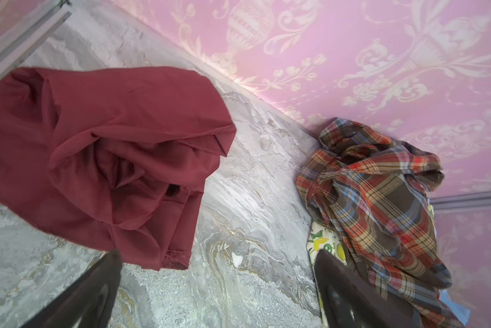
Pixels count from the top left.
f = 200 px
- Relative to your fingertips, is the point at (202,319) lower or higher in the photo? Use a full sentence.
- The point at (202,319) is lower in the photo.
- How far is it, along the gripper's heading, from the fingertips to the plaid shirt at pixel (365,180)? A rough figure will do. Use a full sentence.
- For the fingertips to be even with the plaid shirt, the arm must advance 27 centimetres.
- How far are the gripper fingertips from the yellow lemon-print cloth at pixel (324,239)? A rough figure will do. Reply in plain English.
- Straight-line range from the fingertips to the yellow lemon-print cloth at pixel (324,239): 38 centimetres.
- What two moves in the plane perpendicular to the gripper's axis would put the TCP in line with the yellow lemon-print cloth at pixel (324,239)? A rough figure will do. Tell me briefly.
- Move 21 centimetres right and 24 centimetres down.
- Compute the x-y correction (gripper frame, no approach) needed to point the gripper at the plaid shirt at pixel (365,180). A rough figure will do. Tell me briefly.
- Move 30 centimetres right and 15 centimetres down.
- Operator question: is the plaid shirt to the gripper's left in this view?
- no
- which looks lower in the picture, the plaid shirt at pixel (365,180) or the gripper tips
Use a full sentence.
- In the picture, the gripper tips appear lower than the plaid shirt at pixel (365,180).
